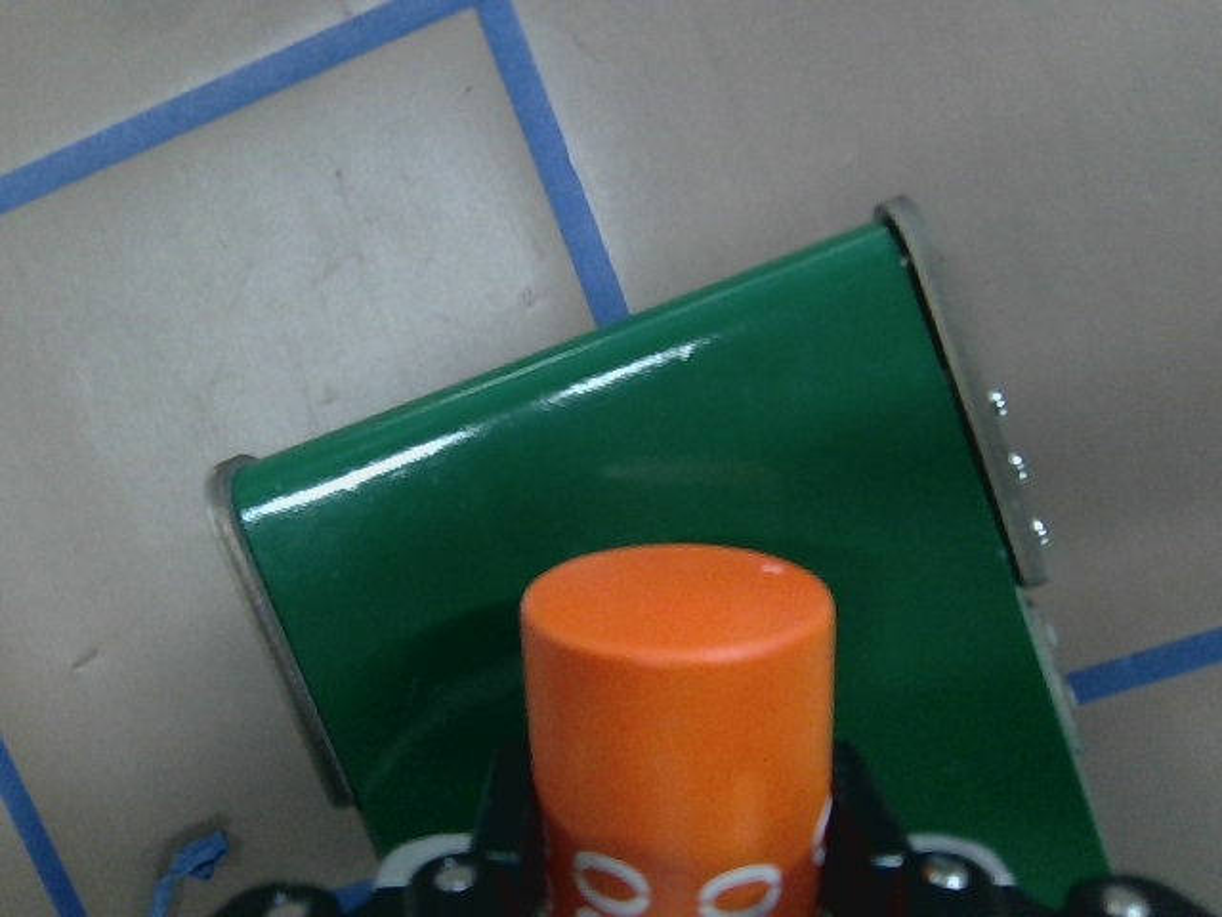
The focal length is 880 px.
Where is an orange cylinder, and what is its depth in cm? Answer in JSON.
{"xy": [680, 658], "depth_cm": 11.7}
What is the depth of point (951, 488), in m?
0.176
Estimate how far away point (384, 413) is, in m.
0.193
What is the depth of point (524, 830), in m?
0.125
